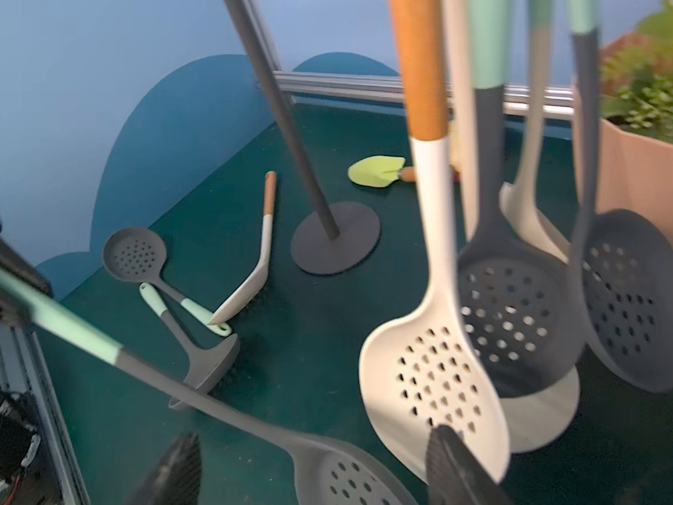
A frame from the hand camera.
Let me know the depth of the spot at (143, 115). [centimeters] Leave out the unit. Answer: 74.0
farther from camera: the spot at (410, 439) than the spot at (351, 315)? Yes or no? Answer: no
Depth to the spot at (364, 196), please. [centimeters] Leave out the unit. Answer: 63.8
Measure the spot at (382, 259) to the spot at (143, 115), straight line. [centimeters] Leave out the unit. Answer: 55.9
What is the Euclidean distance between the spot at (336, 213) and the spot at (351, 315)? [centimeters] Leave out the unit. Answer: 18.8
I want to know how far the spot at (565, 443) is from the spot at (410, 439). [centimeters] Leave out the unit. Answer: 15.0
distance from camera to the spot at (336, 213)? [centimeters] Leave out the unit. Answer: 62.7
